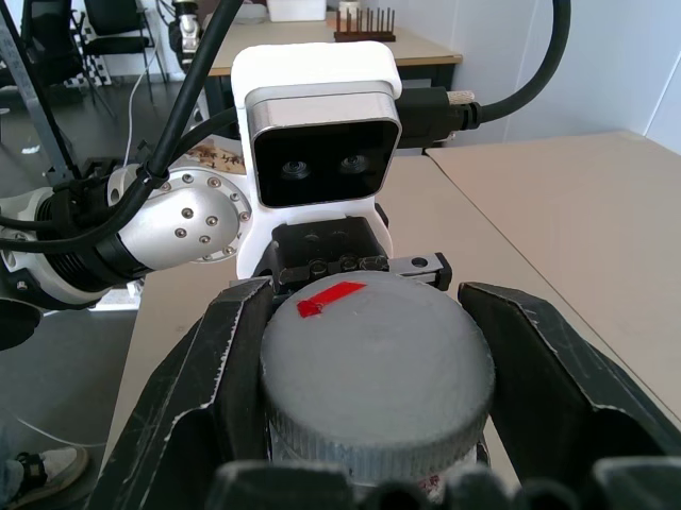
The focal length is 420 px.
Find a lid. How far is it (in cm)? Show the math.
Pixel: (375, 374)
Edge pixels: (261, 348), (489, 409)
Size in pixels = √((489 − 261)² + (409 − 348)²) = 236 px
Physical size ≈ 4.3 cm
Depth = focal length × physical size / size in pixels = 420 × 4.3 / 236 = 7.7 cm
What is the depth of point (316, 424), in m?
0.068
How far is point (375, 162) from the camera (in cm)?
11.9
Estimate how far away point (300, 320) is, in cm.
8.7
